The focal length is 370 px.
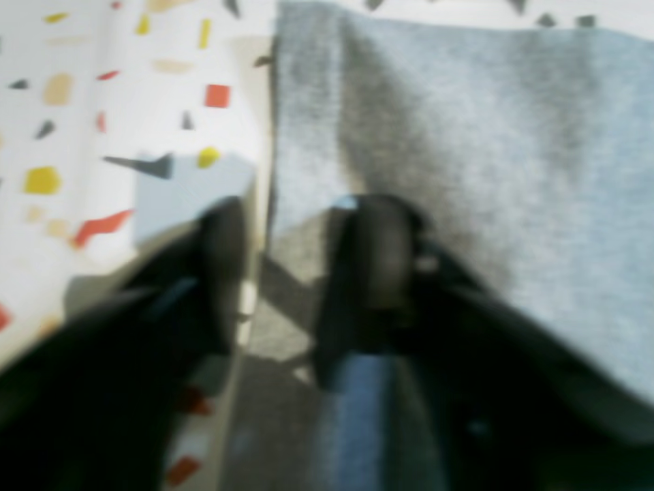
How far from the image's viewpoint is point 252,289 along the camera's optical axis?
0.323 ft

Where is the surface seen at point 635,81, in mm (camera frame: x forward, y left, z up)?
(118, -95, 50)

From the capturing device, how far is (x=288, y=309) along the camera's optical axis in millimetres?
97

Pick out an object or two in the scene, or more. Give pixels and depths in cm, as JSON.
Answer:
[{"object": "grey cloth", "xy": [548, 205], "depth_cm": 10.4}, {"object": "speckled table", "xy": [3, 171], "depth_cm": 10.5}]

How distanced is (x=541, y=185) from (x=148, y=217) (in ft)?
0.367

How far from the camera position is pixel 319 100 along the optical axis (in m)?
0.109

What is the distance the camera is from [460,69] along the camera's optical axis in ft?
0.386

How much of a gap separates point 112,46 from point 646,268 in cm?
17.3

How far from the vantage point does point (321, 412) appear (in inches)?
3.61

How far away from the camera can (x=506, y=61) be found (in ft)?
0.396

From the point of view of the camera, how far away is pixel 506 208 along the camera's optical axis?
0.102 m

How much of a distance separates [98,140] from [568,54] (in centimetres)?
14.8

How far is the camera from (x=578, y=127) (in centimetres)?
11.3

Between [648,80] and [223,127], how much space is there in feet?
0.432

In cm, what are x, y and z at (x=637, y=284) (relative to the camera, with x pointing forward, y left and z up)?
(10.7, -8.7, -1.1)
